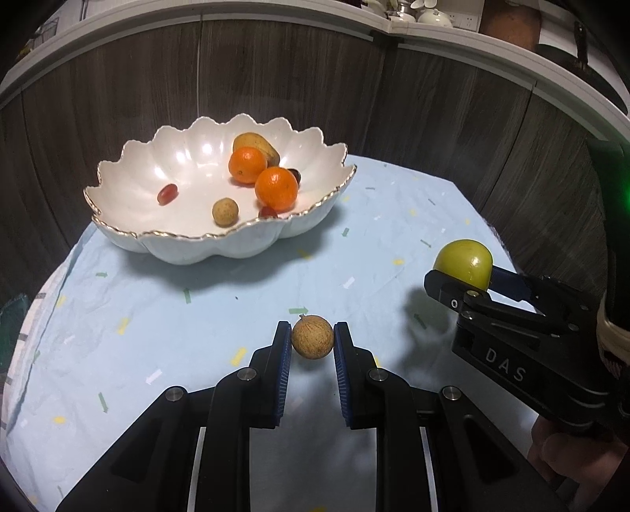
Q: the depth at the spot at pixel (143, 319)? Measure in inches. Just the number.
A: 5.9
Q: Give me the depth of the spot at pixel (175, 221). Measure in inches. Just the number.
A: 8.6
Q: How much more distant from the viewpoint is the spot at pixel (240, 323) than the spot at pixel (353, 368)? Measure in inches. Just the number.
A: 3.3
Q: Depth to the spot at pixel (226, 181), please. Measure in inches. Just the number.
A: 11.1
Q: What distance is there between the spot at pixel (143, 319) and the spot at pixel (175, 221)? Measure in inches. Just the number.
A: 4.4
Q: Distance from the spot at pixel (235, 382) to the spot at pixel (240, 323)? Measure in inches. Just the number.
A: 3.8
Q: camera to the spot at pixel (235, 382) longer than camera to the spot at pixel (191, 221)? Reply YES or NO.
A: NO.
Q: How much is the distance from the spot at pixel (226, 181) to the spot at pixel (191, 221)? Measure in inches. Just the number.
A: 3.5
